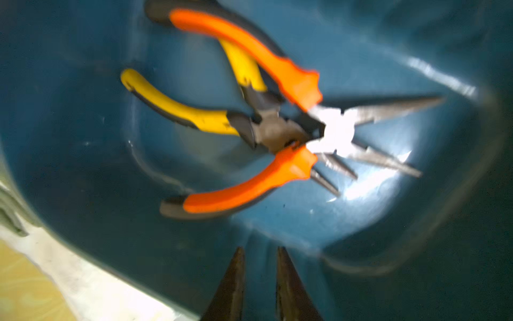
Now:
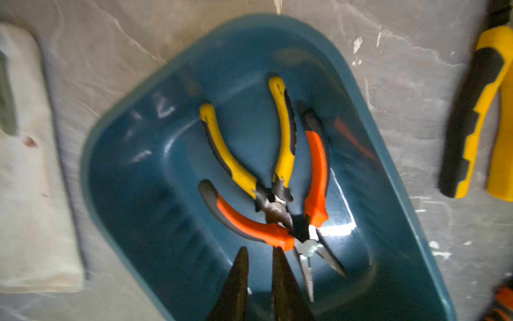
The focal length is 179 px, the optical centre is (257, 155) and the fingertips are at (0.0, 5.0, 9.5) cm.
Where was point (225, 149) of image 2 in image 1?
[173, 103]
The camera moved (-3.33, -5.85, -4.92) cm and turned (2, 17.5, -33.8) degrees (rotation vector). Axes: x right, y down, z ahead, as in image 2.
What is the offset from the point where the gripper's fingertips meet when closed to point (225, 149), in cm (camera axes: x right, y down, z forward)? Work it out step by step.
In image 1: (173, 103)
Lens distortion: small
With the camera's turn undone = (173, 103) rotated by (-2, -17.5, 33.8) degrees = (152, 40)
Parallax in y = 40 − 149 = -109 px
Pixels from centre = 40 − 155 = -115 px
Depth = (focal length × move down − pixels from centre × move ahead) ÷ parallax = (179 × (-5.85) − (-115) × (-4.92)) ÷ (-109) = (-1047.15 − 565.8) ÷ (-109) = -1612.95 ÷ (-109) = 14.8 cm
Right of the camera = (x − centre x) × depth ÷ focal length = (225 − 257) × 14.8 ÷ 179 = -2.6 cm
Down from the camera = (y − centre y) × depth ÷ focal length = (149 − 155) × 14.8 ÷ 179 = -0.5 cm
From the fingertips = (right, down, depth) − fingertips = (-2.6, -0.5, 14.8) − (0.0, 5.0, 9.5) = (-2.6, -5.5, 5.3) cm
If I closed now, would that point be between the fingertips? no
